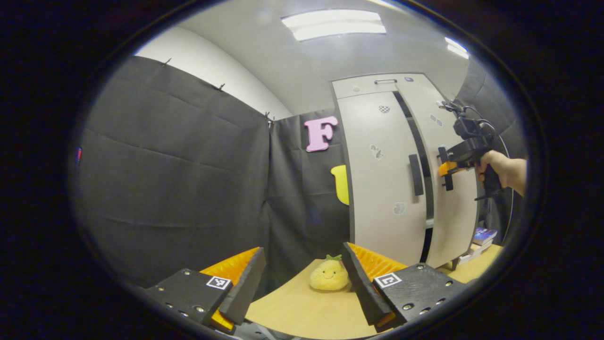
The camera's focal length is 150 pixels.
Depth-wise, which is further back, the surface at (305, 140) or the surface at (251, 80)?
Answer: surface at (251, 80)
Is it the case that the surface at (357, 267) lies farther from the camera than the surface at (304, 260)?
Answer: no
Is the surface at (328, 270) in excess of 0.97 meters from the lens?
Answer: no
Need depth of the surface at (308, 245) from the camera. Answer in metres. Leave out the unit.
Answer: 1.054
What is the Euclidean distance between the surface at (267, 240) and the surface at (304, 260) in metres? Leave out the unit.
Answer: 0.362
